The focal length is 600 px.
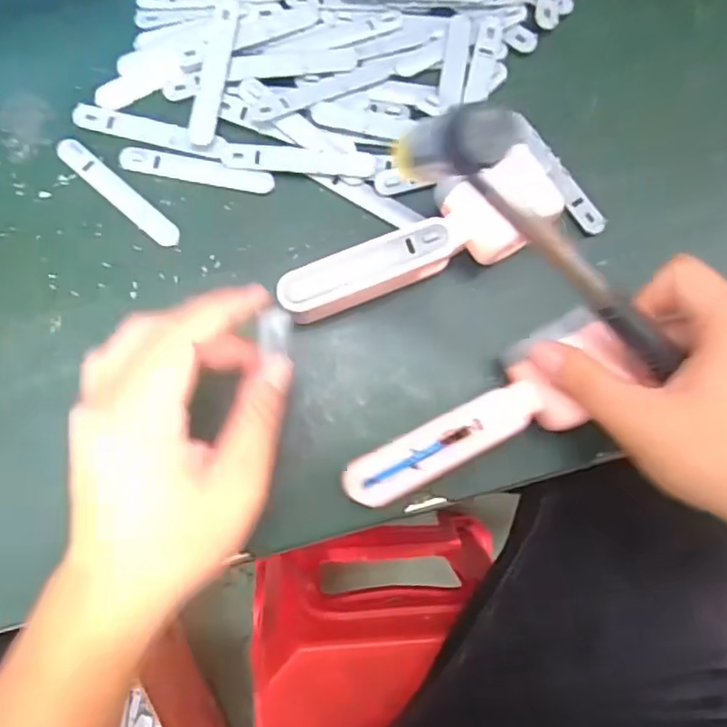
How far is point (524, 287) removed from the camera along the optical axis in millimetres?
368

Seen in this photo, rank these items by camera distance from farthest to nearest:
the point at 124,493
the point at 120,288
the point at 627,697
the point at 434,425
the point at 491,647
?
1. the point at 491,647
2. the point at 627,697
3. the point at 120,288
4. the point at 434,425
5. the point at 124,493

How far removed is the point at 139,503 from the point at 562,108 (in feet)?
1.143

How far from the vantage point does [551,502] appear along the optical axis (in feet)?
1.606

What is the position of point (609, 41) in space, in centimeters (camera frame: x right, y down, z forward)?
(16.1, -21.1, 40.1)

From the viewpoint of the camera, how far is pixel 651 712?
0.396 m

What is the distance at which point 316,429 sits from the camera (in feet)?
1.170

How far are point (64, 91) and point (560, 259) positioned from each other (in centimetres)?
32.5

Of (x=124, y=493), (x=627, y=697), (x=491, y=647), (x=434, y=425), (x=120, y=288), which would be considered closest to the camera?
(x=124, y=493)

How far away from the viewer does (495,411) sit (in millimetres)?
319

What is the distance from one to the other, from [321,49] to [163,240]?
0.517 feet

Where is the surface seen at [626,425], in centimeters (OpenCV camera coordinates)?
(12.7, 3.0, 29.1)

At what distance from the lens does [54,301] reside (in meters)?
0.363

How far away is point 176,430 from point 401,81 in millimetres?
269

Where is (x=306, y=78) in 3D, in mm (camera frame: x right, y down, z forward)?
(-36, -179, 381)

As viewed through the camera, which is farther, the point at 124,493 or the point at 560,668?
the point at 560,668

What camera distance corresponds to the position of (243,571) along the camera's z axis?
102.9cm

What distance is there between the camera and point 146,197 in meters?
0.373

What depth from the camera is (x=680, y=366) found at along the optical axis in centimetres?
28.8

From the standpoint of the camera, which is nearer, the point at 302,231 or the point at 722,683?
the point at 302,231

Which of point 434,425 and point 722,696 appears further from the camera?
point 722,696

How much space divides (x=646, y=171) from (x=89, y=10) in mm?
374

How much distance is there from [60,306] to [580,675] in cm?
42.9
